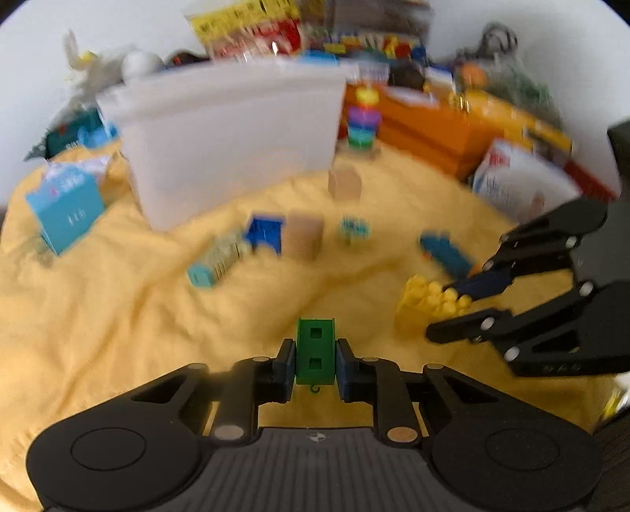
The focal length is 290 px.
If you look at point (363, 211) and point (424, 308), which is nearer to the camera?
point (424, 308)

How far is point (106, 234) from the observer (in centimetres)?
24.3

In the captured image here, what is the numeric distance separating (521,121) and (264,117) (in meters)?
0.42

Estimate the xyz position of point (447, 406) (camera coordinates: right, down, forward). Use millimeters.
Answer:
(38, 36, 72)

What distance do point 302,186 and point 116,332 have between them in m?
0.25

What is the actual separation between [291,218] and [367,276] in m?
0.08

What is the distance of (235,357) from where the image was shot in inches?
6.94

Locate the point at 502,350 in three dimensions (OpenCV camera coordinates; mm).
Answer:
(102, 38, 133)

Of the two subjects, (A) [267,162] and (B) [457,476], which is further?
(A) [267,162]

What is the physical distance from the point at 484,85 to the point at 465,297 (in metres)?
0.44

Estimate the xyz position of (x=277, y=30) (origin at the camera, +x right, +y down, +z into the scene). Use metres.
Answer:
(-0.078, -0.518, 0.439)

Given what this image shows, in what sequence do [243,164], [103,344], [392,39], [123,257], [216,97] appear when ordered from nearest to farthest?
[103,344] < [216,97] < [123,257] < [243,164] < [392,39]

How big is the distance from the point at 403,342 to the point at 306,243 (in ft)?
0.35

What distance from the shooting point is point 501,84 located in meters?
0.34

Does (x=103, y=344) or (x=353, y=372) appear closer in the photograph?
(x=353, y=372)

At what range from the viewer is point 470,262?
0.768ft

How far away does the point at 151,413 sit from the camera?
6.3cm

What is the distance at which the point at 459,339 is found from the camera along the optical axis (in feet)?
0.54

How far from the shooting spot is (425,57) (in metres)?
0.51

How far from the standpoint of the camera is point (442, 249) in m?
0.24

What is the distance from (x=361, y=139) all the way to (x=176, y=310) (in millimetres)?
347

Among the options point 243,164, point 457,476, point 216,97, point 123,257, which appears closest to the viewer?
point 457,476

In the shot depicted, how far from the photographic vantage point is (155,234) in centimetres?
24.8
